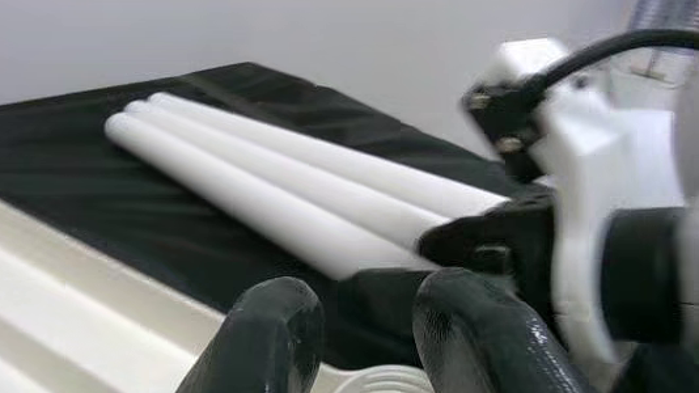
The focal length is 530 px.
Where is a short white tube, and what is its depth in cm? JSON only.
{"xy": [318, 236], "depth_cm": 29.7}
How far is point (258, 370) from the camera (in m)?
0.066
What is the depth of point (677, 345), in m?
0.169
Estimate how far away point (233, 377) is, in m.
0.065
